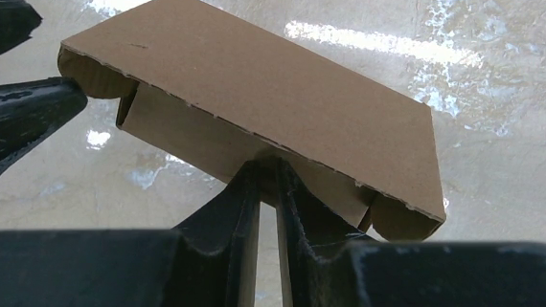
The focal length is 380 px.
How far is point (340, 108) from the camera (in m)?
0.118
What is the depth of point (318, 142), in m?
0.101
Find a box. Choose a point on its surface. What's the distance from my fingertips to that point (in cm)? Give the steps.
Where the fingertips would meet: at (266, 168), depth ≈ 14.9 cm
Box: at (262, 79), depth ≈ 11.6 cm
Forward = object depth - fingertip depth = 11.6 - 14.9 = -3.3 cm
Right of the fingertips ≈ -0.1 cm
Down from the fingertips ≈ -3.1 cm
Distance = sqrt(forward^2 + right^2 + down^2) = sqrt((-3.3)^2 + (-0.1)^2 + (-3.1)^2) = 4.5 cm
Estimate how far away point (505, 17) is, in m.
0.225
